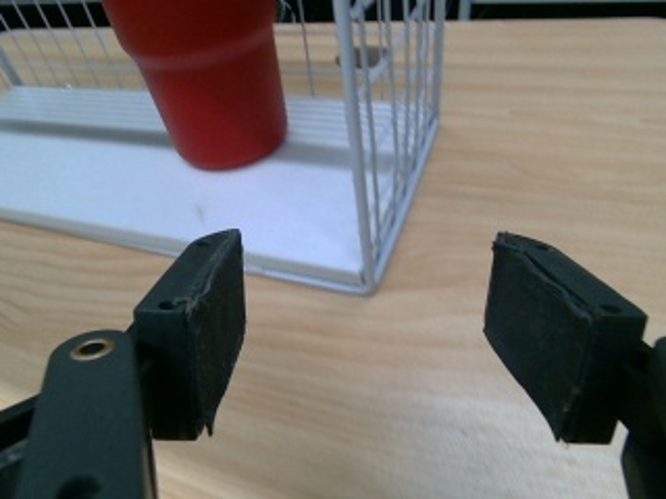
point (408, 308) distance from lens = 20.0 cm
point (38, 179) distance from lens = 29.0 cm
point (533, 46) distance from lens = 37.3 cm
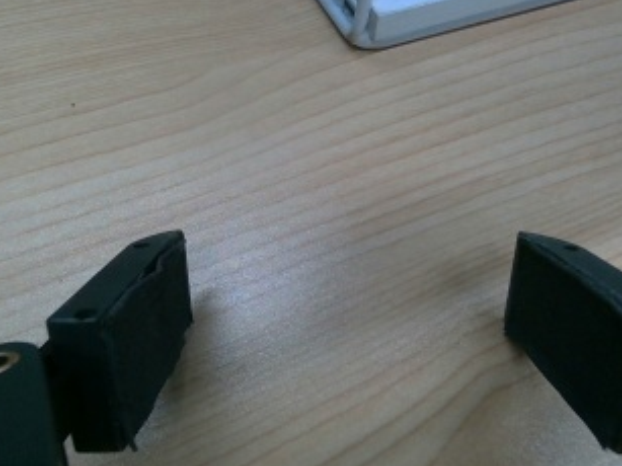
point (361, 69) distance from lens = 18.5 cm
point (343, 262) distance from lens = 14.3 cm
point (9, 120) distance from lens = 16.0 cm
